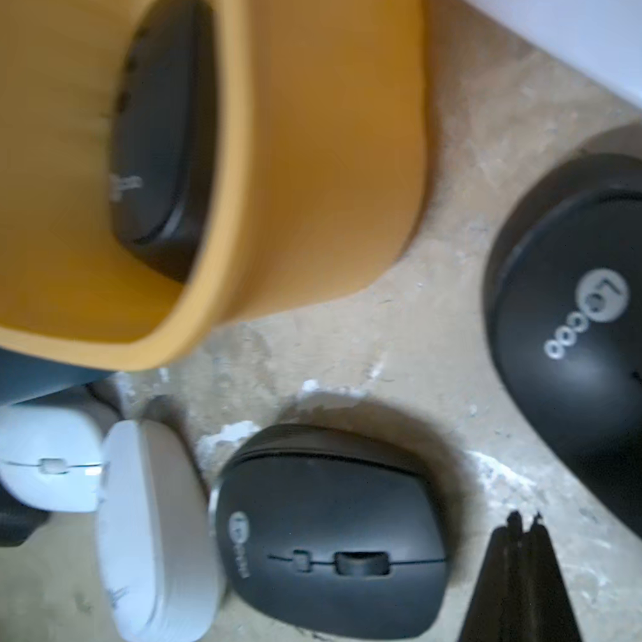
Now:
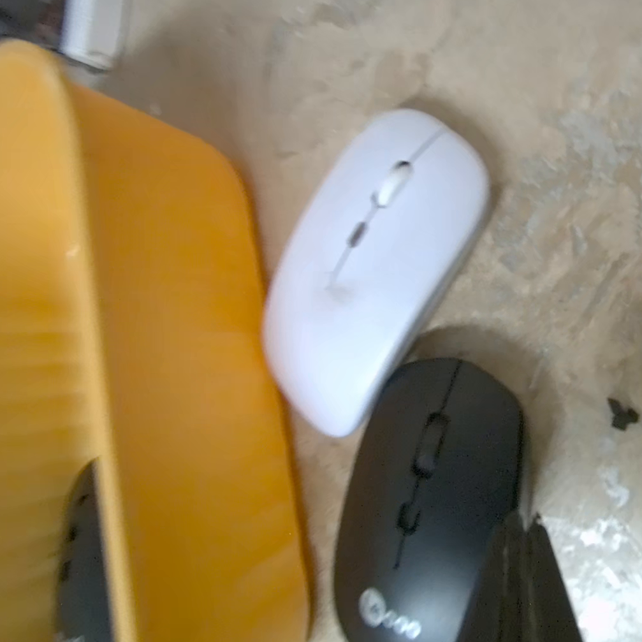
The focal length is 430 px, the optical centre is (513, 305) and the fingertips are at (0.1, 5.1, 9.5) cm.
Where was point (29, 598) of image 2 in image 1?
[78, 149]
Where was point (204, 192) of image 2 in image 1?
out of view
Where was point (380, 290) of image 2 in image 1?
out of view
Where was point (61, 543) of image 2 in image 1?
[116, 91]
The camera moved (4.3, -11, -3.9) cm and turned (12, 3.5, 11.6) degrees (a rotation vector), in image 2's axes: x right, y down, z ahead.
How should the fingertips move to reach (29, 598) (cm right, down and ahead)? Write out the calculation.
In image 1: (78, 149)
Lens distortion: small, but non-square pixels can throw off triangulation
Depth ~ 19.3 cm
Right of the camera ~ -21.8 cm
Down from the camera ~ 12.3 cm
Offset = (right, down, depth) - fingertips = (-21.8, 12.3, 19.3) - (0.1, 5.1, 9.5) = (-21.9, 7.2, 9.8) cm
Between the fingers? no
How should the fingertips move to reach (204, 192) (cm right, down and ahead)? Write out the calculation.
In image 1: out of view, so can't triangulate
Depth ~ 16.1 cm
Right of the camera ~ -11.6 cm
Down from the camera ~ -3.9 cm
Offset = (right, down, depth) - fingertips = (-11.6, -3.9, 16.1) - (0.1, 5.1, 9.5) = (-11.7, -9.0, 6.6) cm
Between the fingers? no
